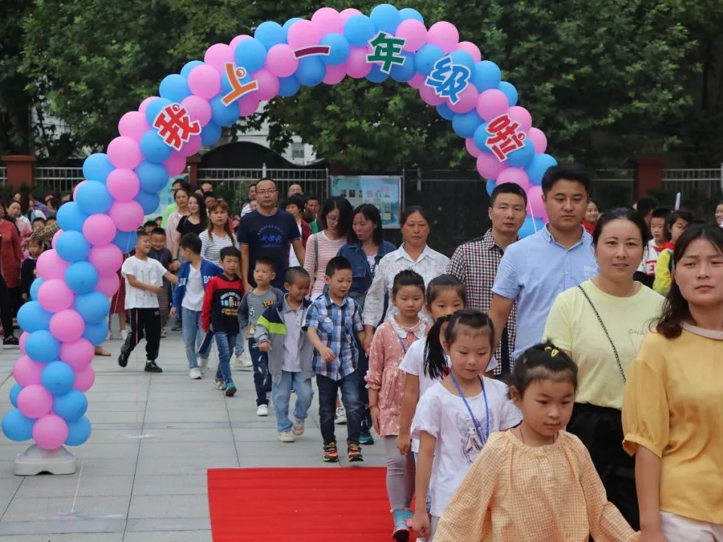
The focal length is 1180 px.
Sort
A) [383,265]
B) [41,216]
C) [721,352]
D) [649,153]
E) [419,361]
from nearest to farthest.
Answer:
[721,352]
[419,361]
[383,265]
[41,216]
[649,153]

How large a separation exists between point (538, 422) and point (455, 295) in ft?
7.52

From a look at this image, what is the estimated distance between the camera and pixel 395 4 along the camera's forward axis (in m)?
23.6

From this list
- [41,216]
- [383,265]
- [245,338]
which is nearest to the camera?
[383,265]

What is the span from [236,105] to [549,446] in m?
5.43

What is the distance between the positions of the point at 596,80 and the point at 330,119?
18.6ft

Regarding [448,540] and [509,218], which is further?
[509,218]

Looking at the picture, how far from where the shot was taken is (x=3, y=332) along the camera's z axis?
15.7 m

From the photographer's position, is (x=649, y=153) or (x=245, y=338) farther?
(x=649, y=153)

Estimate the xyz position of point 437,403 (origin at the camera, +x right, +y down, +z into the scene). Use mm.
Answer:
(336, 585, 5204)

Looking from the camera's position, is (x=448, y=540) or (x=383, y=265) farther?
(x=383, y=265)

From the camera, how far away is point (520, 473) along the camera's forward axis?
3.96m

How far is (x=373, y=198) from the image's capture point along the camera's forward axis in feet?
79.7

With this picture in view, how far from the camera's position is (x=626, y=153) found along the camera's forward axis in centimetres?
2711

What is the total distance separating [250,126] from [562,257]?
23.4m

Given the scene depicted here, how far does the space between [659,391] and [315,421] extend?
6.86m

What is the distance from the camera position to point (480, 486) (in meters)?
3.97

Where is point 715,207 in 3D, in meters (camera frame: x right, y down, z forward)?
(7.77, -1.40, 25.90)

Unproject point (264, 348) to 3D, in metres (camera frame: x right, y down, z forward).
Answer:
(-0.75, 0.60, 9.16)

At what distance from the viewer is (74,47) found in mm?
25506

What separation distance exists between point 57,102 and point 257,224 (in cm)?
1632

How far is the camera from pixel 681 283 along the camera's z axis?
12.4 feet

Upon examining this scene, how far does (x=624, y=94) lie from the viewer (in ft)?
83.4
